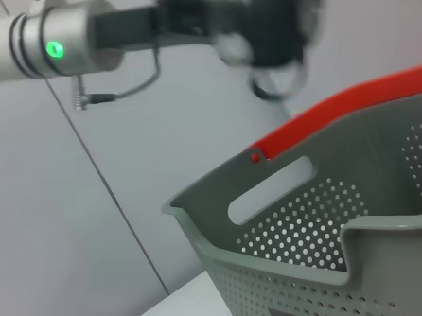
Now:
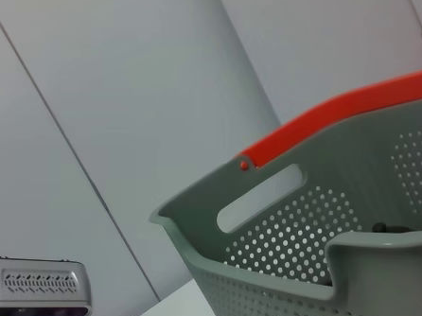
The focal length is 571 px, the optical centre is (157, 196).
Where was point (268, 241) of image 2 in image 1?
[279, 233]
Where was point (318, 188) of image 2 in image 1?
[329, 180]
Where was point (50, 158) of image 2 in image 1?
[61, 152]
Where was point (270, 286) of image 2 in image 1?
[283, 273]
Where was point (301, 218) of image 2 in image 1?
[312, 210]
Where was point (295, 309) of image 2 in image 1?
[308, 296]
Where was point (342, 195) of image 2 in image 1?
[353, 187]
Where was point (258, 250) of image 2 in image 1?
[269, 242]
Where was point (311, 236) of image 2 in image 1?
[322, 228]
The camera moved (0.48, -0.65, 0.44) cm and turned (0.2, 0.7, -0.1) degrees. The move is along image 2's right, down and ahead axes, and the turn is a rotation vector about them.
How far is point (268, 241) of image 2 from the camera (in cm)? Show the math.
Match in image 1: (279, 233)
Lens distortion: small
Corrected for the turn = (279, 233) rotated by (-0.2, -0.7, 0.1) degrees = (272, 235)
Shift in y = 235 - 241 = -6 px, too small to triangulate
Estimated depth: about 61.1 cm
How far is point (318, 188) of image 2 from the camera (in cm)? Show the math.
Match in image 1: (329, 180)
Lens distortion: small
Corrected for the turn = (329, 180) rotated by (-0.2, -0.7, 0.1) degrees = (321, 182)
Shift in y = 182 - 188 = -6 px, too small to triangulate
Estimated depth: about 62.6 cm
